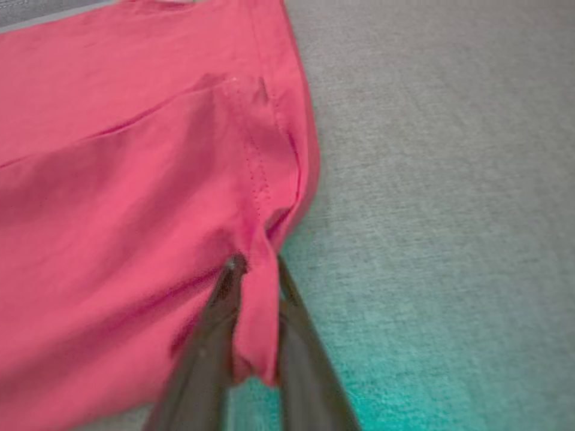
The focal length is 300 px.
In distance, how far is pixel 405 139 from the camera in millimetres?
131

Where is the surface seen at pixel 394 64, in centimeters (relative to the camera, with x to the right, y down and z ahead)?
(5.2, -7.4, 15.5)

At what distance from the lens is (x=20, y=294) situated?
0.086 metres

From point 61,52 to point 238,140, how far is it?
12.9cm

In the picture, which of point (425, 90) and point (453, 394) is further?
point (425, 90)

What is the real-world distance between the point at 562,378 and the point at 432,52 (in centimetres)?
15.0

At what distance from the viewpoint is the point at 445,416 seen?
0.085 m

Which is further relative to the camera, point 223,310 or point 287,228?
point 287,228

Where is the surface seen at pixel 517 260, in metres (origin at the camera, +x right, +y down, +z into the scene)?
(0.080, 0.016, 0.109)

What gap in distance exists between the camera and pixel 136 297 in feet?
0.278

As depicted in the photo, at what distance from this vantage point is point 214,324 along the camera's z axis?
68 mm

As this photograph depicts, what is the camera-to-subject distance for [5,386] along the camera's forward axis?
0.071 m

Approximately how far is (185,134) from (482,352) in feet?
0.401

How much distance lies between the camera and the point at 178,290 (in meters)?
0.089

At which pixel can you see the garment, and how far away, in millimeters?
(46, 209), 99 millimeters

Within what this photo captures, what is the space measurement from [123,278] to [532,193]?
154mm

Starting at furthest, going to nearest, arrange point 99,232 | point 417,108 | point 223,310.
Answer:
1. point 417,108
2. point 99,232
3. point 223,310

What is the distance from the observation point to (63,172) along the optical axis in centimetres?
10.2
